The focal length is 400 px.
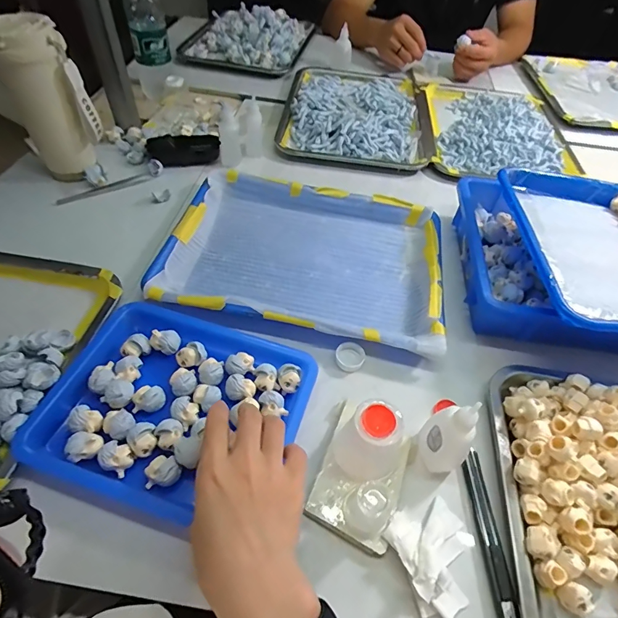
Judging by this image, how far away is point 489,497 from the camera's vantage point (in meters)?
0.341

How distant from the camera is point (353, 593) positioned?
0.295 meters

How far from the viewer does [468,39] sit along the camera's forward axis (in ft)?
2.753

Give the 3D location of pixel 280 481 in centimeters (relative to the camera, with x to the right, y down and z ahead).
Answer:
(-1.9, 11.6, 26.7)

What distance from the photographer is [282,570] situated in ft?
0.743

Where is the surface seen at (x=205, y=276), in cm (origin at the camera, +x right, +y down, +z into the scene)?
(-12.6, -4.0, 48.3)

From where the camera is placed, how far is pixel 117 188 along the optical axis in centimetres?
57.0

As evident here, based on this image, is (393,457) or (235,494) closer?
(235,494)

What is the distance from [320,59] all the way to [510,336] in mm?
822

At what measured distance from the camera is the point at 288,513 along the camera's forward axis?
0.254m

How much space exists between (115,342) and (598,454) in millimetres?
449

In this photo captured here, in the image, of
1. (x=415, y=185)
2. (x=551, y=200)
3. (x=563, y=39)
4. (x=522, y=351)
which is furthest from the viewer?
(x=563, y=39)

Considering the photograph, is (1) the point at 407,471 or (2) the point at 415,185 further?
(2) the point at 415,185

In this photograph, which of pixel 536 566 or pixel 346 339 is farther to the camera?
pixel 346 339

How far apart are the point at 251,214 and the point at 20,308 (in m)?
0.294

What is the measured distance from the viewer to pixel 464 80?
35.77 inches

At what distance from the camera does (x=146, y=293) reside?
0.418 meters

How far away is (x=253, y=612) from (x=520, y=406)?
0.928 ft

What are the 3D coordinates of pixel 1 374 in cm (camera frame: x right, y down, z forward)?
(-26.5, 5.6, 34.1)

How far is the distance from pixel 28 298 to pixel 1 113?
107.2cm

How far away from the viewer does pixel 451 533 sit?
1.053 ft

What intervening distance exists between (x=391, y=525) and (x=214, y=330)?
0.244 metres

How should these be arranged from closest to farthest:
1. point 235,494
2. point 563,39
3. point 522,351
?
point 235,494 < point 522,351 < point 563,39
